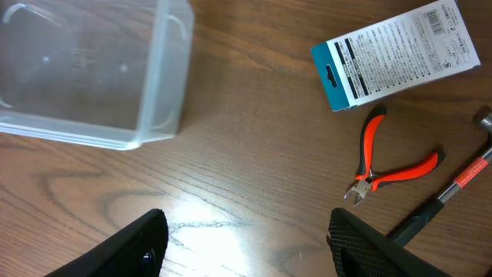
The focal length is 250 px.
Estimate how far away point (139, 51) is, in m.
0.319
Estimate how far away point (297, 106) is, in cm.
28.9
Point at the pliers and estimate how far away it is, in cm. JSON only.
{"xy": [371, 181], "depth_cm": 27.2}
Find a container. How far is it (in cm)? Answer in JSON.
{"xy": [94, 53], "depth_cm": 32.8}
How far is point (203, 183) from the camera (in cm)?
30.4
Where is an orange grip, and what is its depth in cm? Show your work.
Location: (410, 173)
Edges: (373, 190), (445, 155)
Size in pixels = sqrt((445 - 373)**2 + (190 - 155)**2) = 80 px
Actual size ~ 8.5 cm
Depth = focal length * actual size / size in pixels = 250 * 8.5 / 80 = 26.6 cm
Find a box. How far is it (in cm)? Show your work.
Location: (412, 49)
Edges: (322, 82), (466, 30)
Size in pixels = sqrt((466 - 322)**2 + (82 - 30)**2) = 153 px
Actual size ~ 14.7 cm
Depth = focal length * actual size / size in pixels = 250 * 14.7 / 153 = 24.0 cm
